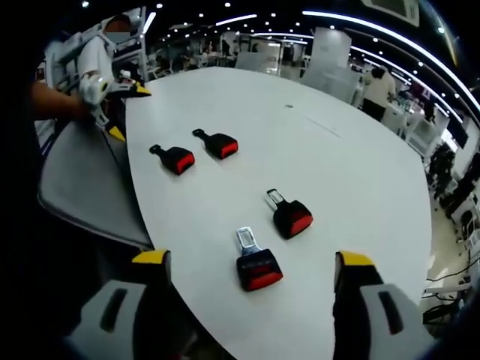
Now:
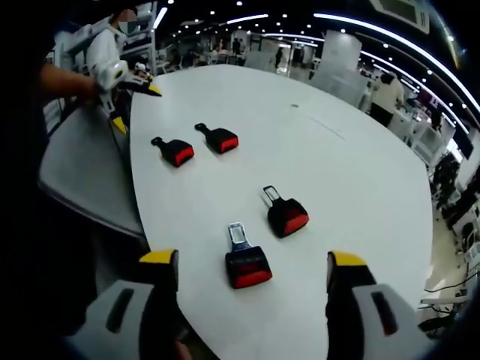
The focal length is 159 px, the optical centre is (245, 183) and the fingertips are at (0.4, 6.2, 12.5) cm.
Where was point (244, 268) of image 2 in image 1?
[256, 271]
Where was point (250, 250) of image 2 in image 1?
[259, 253]
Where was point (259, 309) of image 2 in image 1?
[269, 309]
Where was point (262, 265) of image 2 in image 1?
[272, 268]
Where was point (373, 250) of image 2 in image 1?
[376, 246]
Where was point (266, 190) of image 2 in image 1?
[270, 193]
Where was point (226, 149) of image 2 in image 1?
[226, 154]
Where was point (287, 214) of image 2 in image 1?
[292, 216]
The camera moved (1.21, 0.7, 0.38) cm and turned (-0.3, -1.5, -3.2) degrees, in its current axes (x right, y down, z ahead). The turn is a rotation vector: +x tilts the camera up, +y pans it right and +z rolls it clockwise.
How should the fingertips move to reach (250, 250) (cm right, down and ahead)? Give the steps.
Same point in image 1: (259, 253)
Lens distortion: small
Corrected for the turn = (259, 253) rotated by (0.3, 1.5, 3.2) degrees = (259, 253)
Disparity in x = 259 - 250 = 9 px, too small to triangulate
Estimated depth: about 17.8 cm
Right of the camera: about 0.6 cm
Down from the camera: about 8.0 cm
Offset = (right, down, depth) - fingertips = (0.6, 8.0, 17.8) - (0.4, 6.2, 12.5) = (0.2, 1.8, 5.3) cm
Would the fingertips close on that exact spot? no
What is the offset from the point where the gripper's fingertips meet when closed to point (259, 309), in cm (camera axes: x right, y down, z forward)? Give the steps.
Same point in image 1: (269, 309)
Lens distortion: too large to triangulate
Estimated depth: about 14.6 cm
Right of the camera: about 1.8 cm
Down from the camera: about 15.2 cm
Offset = (right, down, depth) - fingertips = (1.8, 15.2, 14.6) - (0.4, 6.2, 12.5) = (1.4, 9.0, 2.1) cm
Would the fingertips close on that exact spot? no
